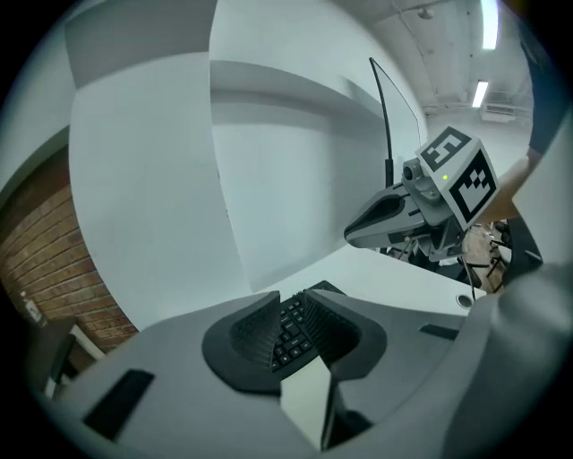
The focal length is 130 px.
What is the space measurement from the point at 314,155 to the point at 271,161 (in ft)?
0.812

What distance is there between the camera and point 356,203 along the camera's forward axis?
910 millimetres

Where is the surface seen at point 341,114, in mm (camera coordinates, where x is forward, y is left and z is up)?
(673, -340, 715)

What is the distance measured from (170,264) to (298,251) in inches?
22.16

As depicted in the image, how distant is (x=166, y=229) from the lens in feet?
0.809

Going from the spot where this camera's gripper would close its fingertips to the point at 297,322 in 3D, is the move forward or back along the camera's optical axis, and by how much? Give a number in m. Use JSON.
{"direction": "forward", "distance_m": 0.183}

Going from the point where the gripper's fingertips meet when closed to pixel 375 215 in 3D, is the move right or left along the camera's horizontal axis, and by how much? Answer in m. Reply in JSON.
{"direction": "right", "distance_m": 0.119}

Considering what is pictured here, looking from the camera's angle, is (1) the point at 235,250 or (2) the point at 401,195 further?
(1) the point at 235,250

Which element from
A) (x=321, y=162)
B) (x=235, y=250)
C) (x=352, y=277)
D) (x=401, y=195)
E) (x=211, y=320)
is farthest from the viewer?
(x=321, y=162)

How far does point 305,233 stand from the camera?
706mm

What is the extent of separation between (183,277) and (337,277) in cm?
47.1

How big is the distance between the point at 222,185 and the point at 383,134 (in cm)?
149.5

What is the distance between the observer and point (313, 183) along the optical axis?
669 mm

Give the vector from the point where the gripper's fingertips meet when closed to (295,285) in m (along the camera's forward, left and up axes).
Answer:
(0.316, -0.016, -0.140)

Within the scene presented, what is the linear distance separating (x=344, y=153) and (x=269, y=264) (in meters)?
0.786

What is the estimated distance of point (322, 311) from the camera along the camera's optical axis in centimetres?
8.6

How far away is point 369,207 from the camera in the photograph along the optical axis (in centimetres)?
17.8

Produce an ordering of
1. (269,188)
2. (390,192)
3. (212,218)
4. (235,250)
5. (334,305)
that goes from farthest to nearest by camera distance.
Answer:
(269,188) → (235,250) → (212,218) → (390,192) → (334,305)

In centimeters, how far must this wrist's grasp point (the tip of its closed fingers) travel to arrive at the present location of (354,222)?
12.5

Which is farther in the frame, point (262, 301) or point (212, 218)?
point (212, 218)

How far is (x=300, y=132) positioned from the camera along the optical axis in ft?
1.860

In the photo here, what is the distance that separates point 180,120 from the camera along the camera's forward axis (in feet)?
0.675

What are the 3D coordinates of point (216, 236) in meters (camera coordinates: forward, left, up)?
(0.310, 0.176, -0.022)

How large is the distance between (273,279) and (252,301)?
0.608 meters

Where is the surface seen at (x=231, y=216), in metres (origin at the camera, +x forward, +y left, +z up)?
(0.495, 0.216, 0.041)

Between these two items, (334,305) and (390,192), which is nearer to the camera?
(334,305)

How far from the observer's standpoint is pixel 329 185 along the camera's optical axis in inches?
28.64
